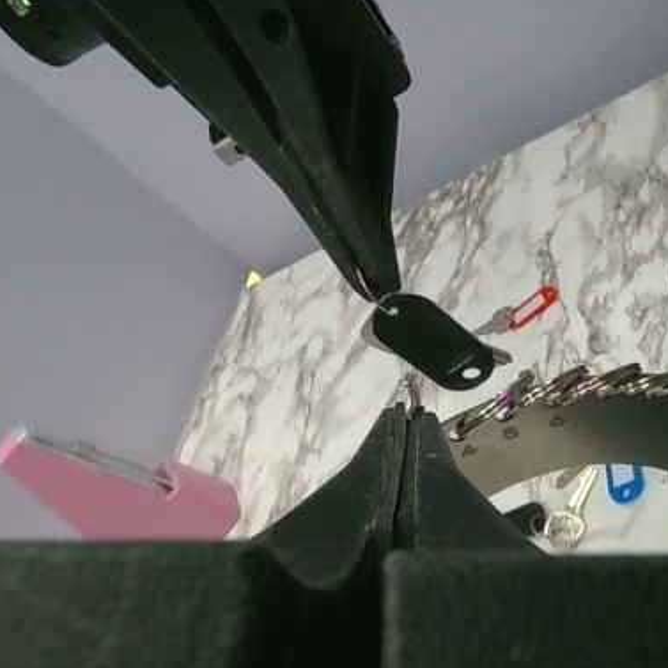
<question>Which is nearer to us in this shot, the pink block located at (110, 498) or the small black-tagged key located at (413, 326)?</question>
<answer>small black-tagged key</answer>
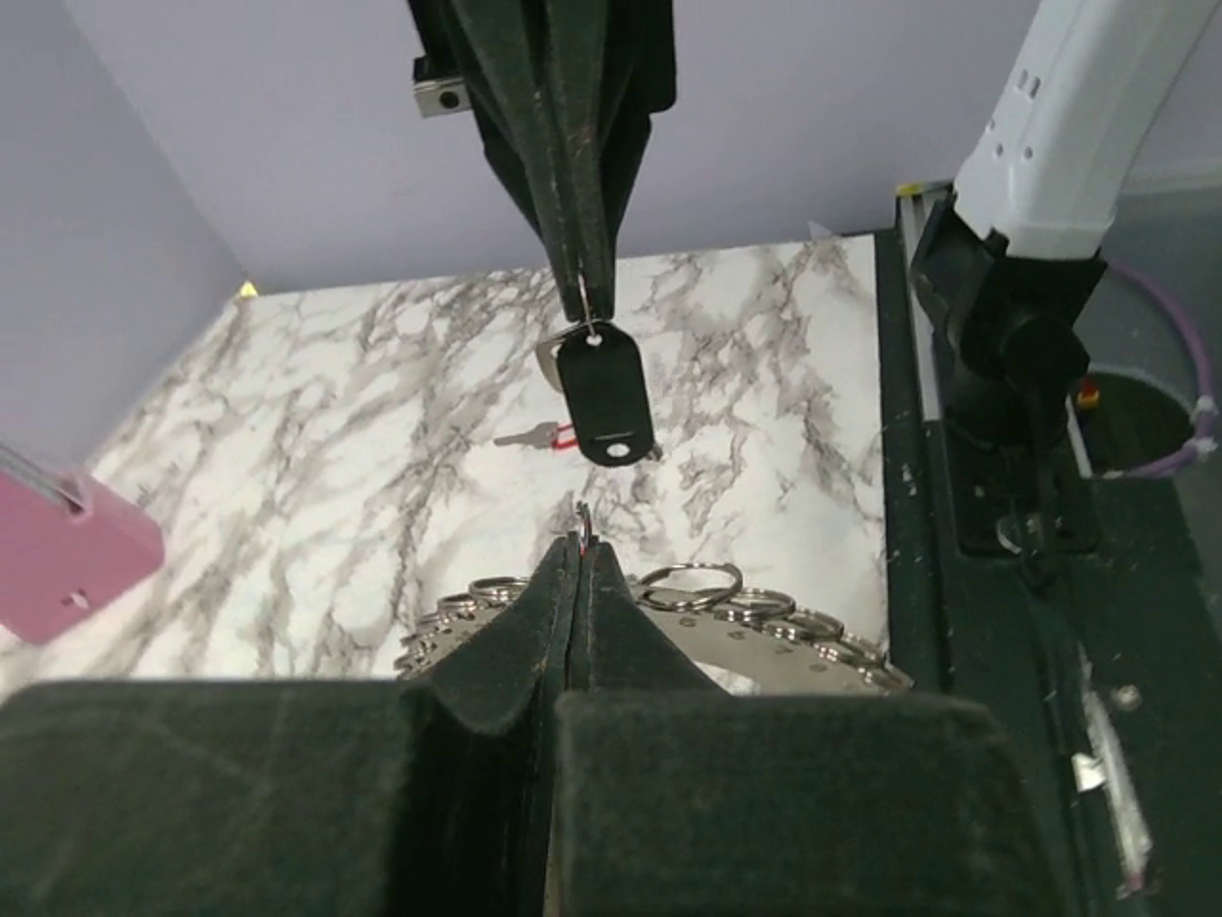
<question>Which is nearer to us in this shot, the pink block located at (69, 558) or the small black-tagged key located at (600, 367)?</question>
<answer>small black-tagged key</answer>
